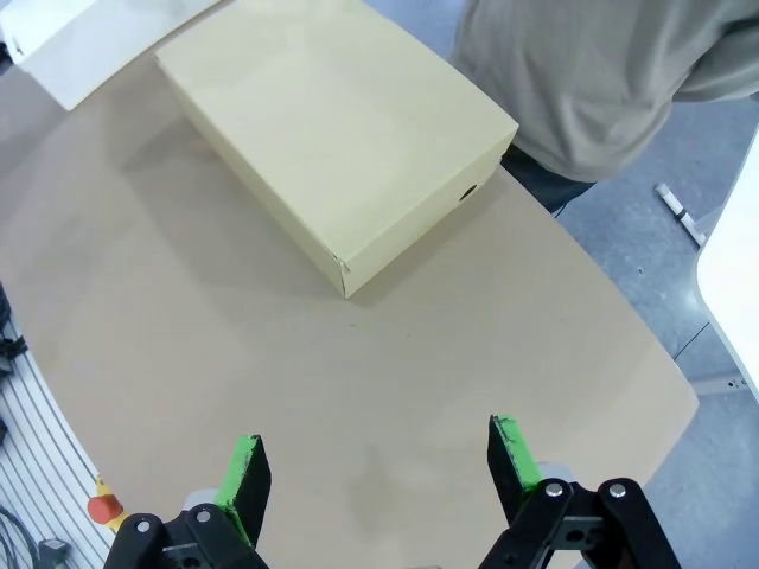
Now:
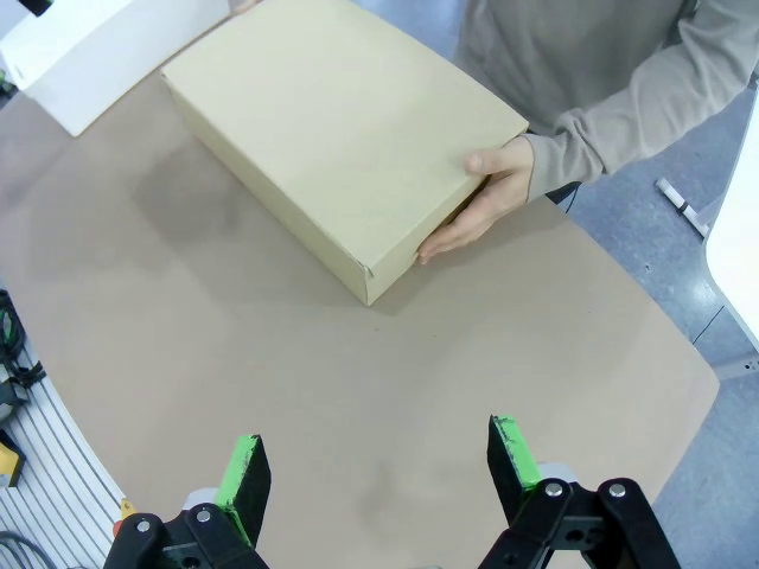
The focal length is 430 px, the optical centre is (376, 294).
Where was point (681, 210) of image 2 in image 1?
[679, 217]
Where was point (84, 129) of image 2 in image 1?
[78, 104]
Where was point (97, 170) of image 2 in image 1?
[89, 146]
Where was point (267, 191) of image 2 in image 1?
[252, 179]
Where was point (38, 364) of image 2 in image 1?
[21, 338]
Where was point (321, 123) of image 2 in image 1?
[309, 114]
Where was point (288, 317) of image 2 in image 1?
[267, 305]
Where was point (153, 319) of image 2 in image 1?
[134, 300]
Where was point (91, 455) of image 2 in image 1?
[71, 430]
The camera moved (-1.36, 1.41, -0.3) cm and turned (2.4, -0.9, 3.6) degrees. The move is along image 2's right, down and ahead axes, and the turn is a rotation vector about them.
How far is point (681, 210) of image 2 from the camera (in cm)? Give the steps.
Match in image 1: (679, 217)
Lens distortion: too large to triangulate
Estimated depth: about 145.4 cm
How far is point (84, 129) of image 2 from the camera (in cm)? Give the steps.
Match in image 1: (78, 104)
Lens distortion: too large to triangulate
Estimated depth: about 52.7 cm
